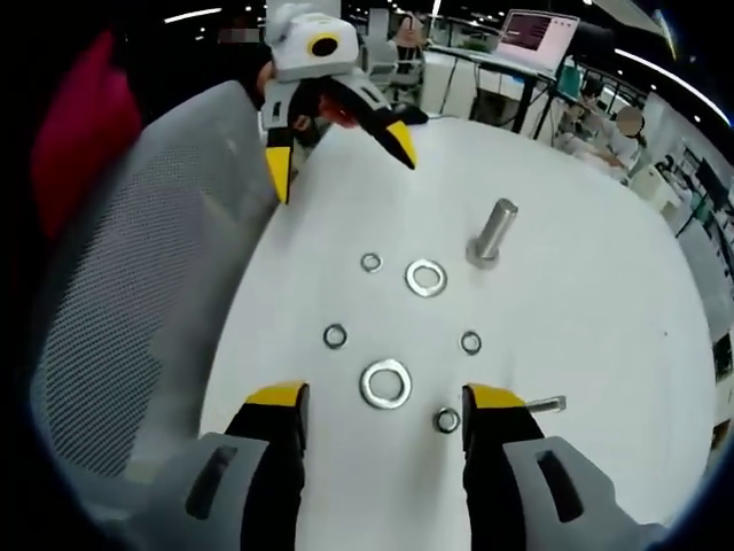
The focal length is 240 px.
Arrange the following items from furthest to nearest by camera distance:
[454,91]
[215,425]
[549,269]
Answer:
[454,91] > [549,269] > [215,425]

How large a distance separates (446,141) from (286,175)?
1.005 feet

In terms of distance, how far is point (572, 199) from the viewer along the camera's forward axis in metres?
0.297

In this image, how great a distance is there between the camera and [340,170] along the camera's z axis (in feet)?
0.948

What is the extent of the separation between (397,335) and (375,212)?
5.17 inches

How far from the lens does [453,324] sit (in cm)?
18.2

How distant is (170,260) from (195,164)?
0.285 ft

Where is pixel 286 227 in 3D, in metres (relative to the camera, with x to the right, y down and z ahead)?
(-0.090, -0.054, 0.233)

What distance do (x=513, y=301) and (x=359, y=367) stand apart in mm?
144

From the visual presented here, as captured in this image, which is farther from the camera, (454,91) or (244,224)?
(454,91)

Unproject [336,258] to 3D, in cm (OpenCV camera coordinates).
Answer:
(-3.4, -2.0, 21.3)

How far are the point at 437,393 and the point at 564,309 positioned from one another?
0.521ft

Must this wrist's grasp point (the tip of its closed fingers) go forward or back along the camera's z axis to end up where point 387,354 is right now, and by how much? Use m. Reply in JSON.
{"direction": "forward", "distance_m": 0.044}

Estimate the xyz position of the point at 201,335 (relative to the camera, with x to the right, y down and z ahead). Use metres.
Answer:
(-0.152, 0.048, 0.171)

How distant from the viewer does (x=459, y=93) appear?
134.9 centimetres

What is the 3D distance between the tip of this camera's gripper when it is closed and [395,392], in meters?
0.034

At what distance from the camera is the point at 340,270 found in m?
0.207

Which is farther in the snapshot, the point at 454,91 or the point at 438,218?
the point at 454,91

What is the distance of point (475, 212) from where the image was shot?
252 mm

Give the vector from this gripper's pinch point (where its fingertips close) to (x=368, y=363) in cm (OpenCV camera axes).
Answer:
(-0.8, -0.4, 4.0)

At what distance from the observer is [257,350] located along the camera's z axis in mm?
167

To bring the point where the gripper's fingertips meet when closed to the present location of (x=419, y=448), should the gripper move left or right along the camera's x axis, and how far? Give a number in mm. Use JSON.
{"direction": "right", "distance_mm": 26}

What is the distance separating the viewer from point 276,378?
157 millimetres

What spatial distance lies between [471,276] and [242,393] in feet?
0.700

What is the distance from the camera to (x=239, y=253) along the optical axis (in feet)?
0.712

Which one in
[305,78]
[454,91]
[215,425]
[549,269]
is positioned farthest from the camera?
[454,91]

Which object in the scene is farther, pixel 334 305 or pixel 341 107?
pixel 341 107
